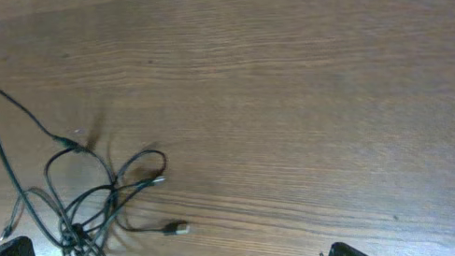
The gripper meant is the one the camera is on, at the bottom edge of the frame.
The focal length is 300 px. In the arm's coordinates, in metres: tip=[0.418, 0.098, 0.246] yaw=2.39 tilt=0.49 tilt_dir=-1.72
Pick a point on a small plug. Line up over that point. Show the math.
Small plug: pixel (178, 228)
Spot straight below the gripper: (250, 170)
Offset right in the picture: about -0.085 m
Offset up in the picture: about -0.074 m
Picture right, in the arm's axes = (cos(yaw), sin(yaw)) = (cos(2.39), sin(2.39)) = (-0.731, 0.683)
Picture up, in the arm's axes = (-sin(yaw), cos(yaw)) = (-0.683, -0.731)
Move = offset right * picture right + offset up * picture up = -0.085 * (-0.731, 0.683) + (-0.074) * (-0.683, -0.731) = (0.113, -0.004) m
Target = tip + move = (0.418, 0.098) + (0.113, -0.004) = (0.531, 0.094) m
Length of the move = sqrt(0.113^2 + (-0.004)^2) = 0.113 m
Lined up before the move (within 0.02 m)? 0.113 >= 0.02, so no
